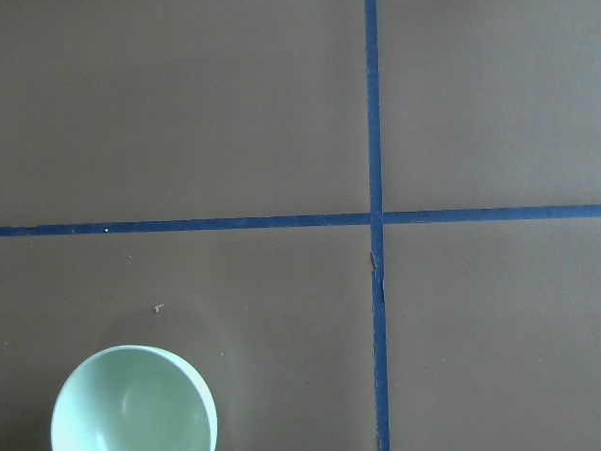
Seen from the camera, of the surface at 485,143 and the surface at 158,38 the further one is the surface at 158,38.
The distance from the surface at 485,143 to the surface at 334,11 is 0.177 metres.
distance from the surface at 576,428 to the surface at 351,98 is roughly 0.323 metres
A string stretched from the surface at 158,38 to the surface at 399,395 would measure 0.392 metres.
